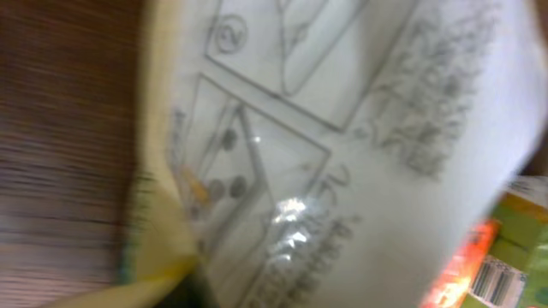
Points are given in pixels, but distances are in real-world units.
From the point at (79, 175) to the point at (509, 240) it is 162 millimetres.
For the point at (509, 240) versus the point at (79, 37), closer to the camera is the point at (79, 37).
A straight line from the point at (79, 37) to the point at (92, 140) would be 33 millimetres long.
The depth of the point at (33, 244) is 102 millimetres.
The point at (65, 207) has a depth from the camera of 100 millimetres.
